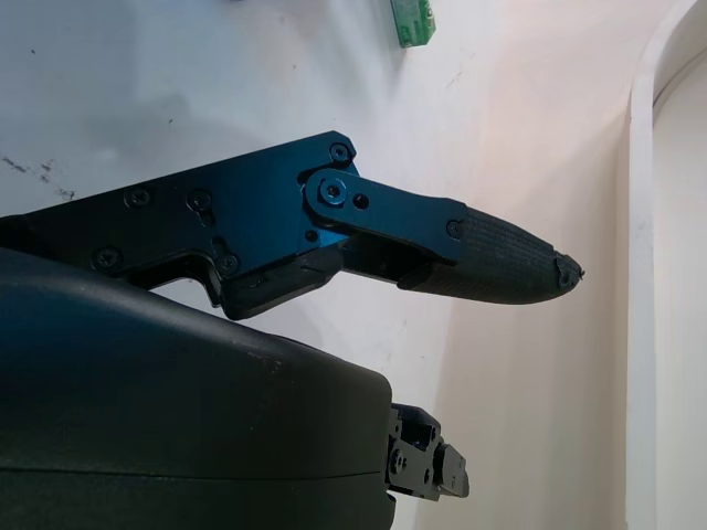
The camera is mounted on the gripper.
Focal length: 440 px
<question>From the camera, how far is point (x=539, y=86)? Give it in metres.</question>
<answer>Around 0.747 m.</answer>
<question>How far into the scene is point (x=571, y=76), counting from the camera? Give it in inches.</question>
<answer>Close to 28.9 in.</answer>
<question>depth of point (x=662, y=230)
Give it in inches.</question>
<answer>It's roughly 24.2 in from the lens.</answer>
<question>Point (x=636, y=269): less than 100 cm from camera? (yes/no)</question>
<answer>Yes</answer>
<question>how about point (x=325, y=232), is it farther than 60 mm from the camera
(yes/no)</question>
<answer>Yes</answer>
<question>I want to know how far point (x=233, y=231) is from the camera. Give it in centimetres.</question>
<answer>Around 7.8 cm.</answer>
